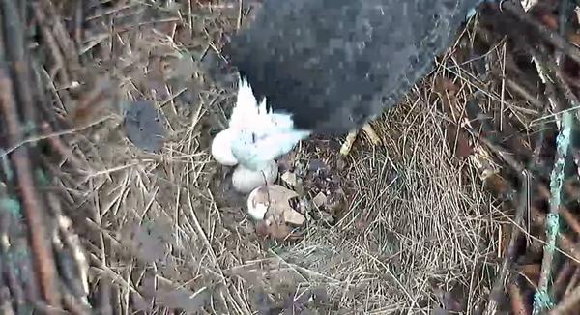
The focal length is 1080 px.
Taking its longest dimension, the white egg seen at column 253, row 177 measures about 0.07 m.
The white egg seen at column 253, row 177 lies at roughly 1.57 m from the camera.
